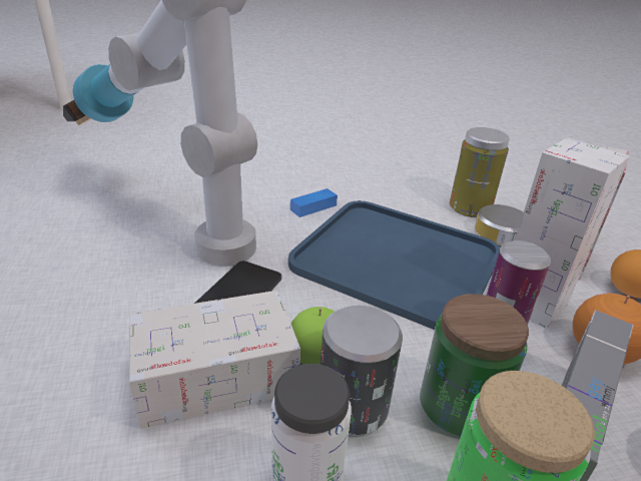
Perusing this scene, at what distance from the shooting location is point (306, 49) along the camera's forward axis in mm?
1912

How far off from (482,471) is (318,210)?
0.57m

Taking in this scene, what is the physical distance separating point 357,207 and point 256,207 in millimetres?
175

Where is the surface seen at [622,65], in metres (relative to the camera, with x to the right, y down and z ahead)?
(1.192, -0.690, 1.955)

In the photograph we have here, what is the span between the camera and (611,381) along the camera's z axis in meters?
0.44

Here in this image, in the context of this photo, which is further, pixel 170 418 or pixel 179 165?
pixel 179 165

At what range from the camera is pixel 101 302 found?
2.079ft

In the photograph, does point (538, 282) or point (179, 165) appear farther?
point (179, 165)

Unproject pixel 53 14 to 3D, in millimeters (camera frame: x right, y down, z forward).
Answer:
(-1214, -1028, 2253)

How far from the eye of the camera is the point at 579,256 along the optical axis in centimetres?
58.7

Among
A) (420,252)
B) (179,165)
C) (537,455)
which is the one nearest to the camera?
(537,455)

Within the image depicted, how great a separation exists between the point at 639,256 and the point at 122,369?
67.5 centimetres

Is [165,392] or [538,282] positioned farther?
[538,282]

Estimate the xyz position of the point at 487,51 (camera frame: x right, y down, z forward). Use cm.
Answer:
(69.0, -78.1, 204.9)

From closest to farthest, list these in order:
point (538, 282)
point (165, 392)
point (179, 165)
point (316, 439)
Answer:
point (316, 439) < point (165, 392) < point (538, 282) < point (179, 165)

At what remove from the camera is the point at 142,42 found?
627 mm

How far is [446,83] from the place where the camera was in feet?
5.24

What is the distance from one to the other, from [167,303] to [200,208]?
24.7cm

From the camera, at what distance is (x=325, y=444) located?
367 mm

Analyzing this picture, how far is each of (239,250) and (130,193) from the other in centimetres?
29.9

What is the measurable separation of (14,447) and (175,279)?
0.902 feet

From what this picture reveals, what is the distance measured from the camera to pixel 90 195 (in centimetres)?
86.4

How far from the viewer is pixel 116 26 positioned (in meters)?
2.10
